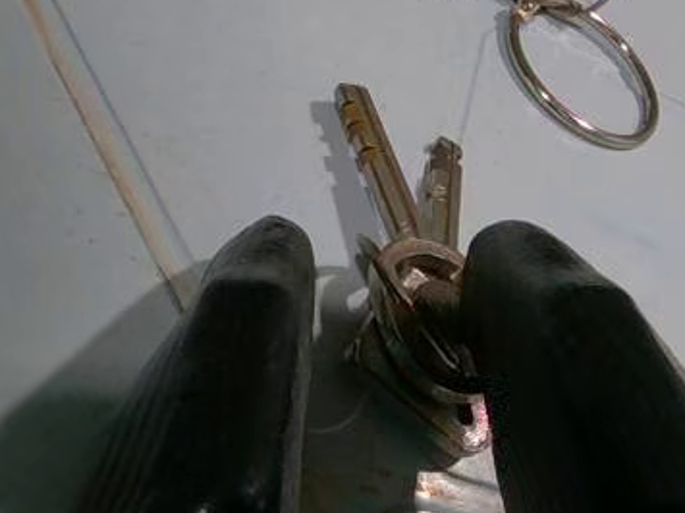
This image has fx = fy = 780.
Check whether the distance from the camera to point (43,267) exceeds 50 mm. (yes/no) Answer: Yes.
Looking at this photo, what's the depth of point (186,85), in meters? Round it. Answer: 0.13
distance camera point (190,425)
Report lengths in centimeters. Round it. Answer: 6
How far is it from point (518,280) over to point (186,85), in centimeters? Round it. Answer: 7
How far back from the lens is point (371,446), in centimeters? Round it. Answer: 11
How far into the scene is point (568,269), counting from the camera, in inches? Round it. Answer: 3
